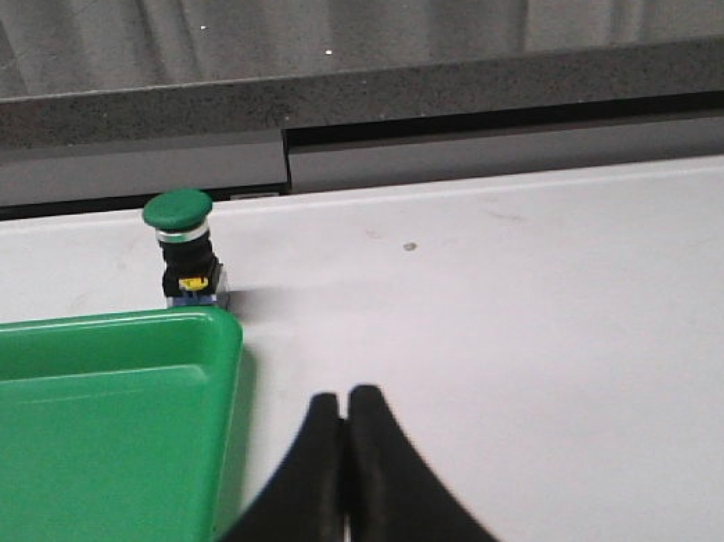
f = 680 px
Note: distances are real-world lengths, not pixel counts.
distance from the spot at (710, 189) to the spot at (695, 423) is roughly 0.242 m
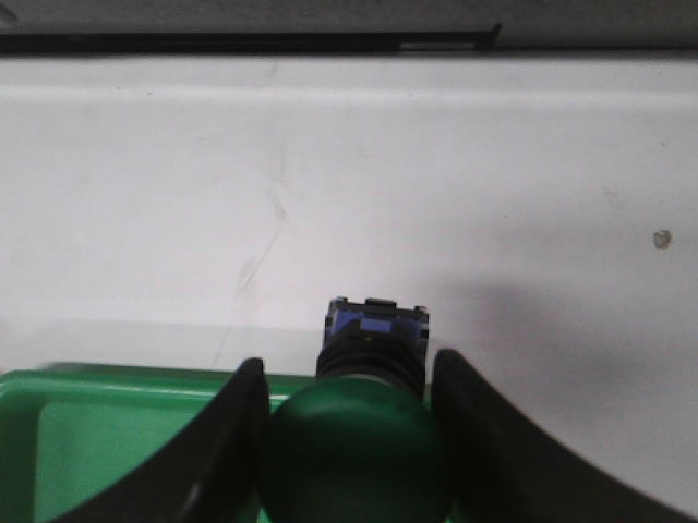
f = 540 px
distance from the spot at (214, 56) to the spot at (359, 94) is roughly 0.085 m
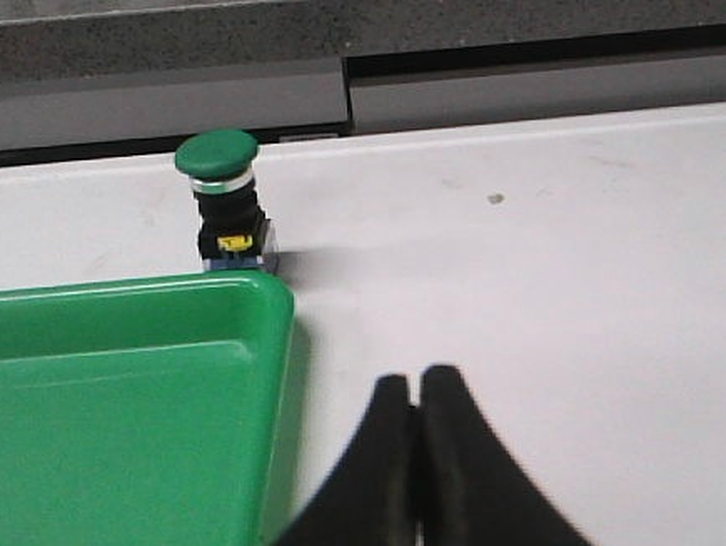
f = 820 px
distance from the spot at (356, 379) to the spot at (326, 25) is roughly 0.234 m
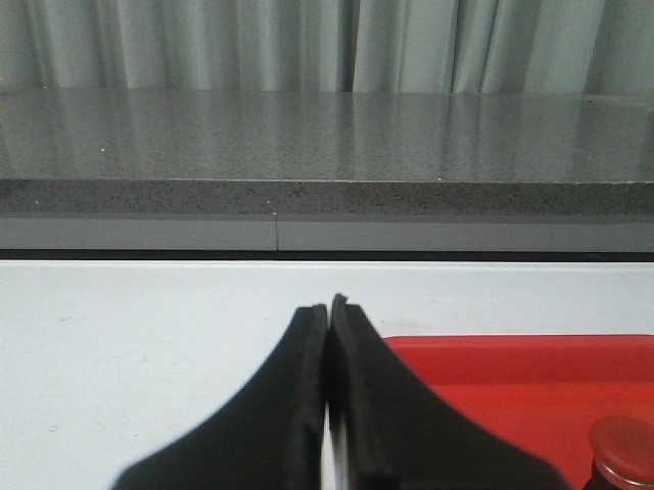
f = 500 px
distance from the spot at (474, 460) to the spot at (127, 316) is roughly 0.448 m
